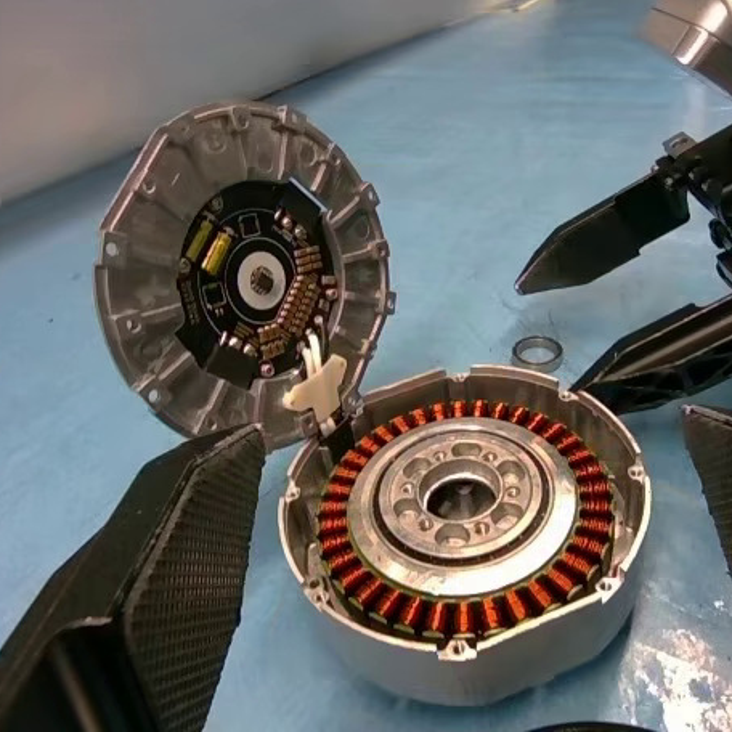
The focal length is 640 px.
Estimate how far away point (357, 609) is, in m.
0.146
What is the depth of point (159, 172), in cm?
14.0
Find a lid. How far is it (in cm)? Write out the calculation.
Location: (243, 265)
Endpoints: (173, 428), (312, 125)
Span in the image = √((312 - 173)² + (428 - 125)²) = 333 px
Real span ≈ 8.7 cm
Depth = focal length · real span / span in the image = 640 · 8.7 / 333 = 16.7 cm
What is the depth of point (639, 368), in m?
0.188
